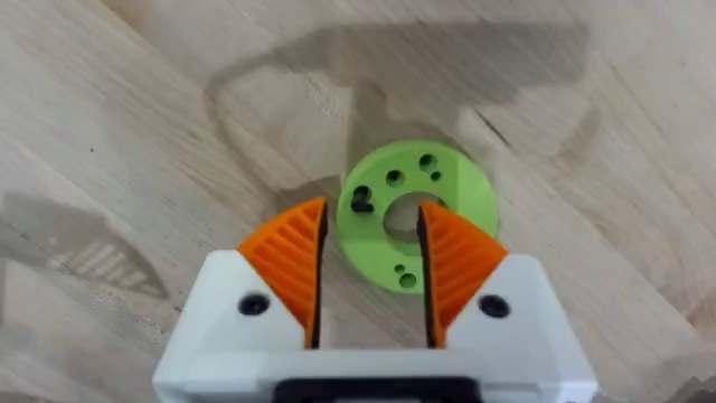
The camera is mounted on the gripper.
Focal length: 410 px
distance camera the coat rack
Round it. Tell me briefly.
I can't see the coat rack here.
Can you see a disc? (yes/no)
yes
